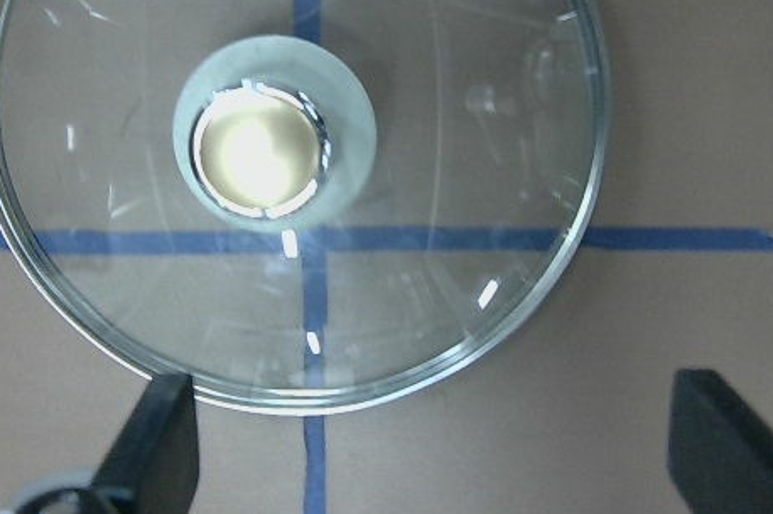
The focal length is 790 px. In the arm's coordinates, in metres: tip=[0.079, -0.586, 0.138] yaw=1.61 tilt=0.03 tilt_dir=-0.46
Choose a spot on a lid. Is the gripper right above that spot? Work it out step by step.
Lid: pixel (291, 86)
Spot straight below the gripper: (419, 212)
Offset right in the picture ≈ -0.040 m
Offset up in the picture ≈ 0.055 m
Picture right, in the arm's axes = (cos(yaw), sin(yaw)) = (cos(1.61), sin(1.61)) = (-0.039, 0.999)
Picture up, in the arm's axes = (-sin(yaw), cos(yaw)) = (-0.999, -0.039)
Move = offset right × picture right + offset up × picture up = -0.040 × (-0.039, 0.999) + 0.055 × (-0.999, -0.039) = (-0.053, -0.042) m
Goal = tip + move = (0.079, -0.586) + (-0.053, -0.042) = (0.026, -0.628) m
Distance to move = √((-0.053)² + (-0.042)²) = 0.068 m
Lined up (within 0.02 m)? 0.068 ≥ 0.02, so no
